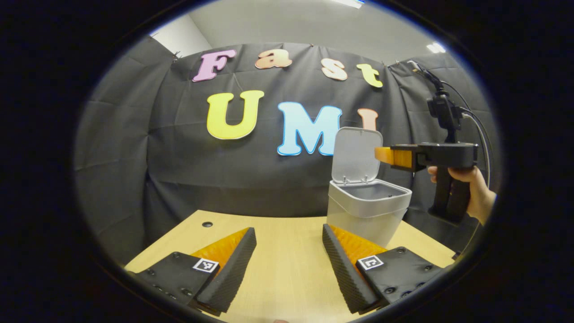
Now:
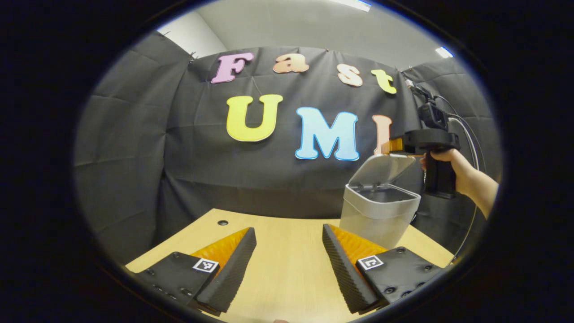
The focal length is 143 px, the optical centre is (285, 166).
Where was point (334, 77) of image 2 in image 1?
[318, 71]
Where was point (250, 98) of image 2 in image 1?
[231, 95]
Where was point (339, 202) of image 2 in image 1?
[324, 199]
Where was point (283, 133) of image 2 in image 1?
[264, 129]
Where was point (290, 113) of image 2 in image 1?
[272, 109]
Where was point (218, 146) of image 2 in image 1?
[199, 145]
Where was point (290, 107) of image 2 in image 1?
[272, 102]
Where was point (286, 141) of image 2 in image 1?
[268, 137]
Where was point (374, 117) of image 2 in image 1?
[359, 111]
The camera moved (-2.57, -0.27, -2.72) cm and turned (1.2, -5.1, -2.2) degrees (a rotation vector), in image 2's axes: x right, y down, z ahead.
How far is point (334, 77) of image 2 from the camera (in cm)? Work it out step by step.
Same point in image 1: (318, 71)
Lens distortion: too large to triangulate
Depth by eye ~ 79.6 cm
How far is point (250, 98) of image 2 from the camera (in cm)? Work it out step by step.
Same point in image 1: (231, 95)
Lens distortion: too large to triangulate
Depth by eye ~ 79.4 cm
